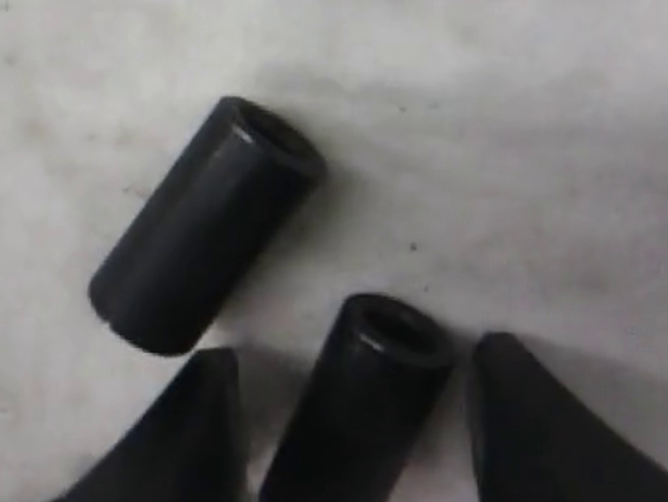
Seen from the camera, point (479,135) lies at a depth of 10 cm.
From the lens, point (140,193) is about 11 cm away.
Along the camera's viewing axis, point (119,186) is 11 cm out.
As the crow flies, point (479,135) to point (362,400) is 4 cm.
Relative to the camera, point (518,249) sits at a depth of 10 cm.
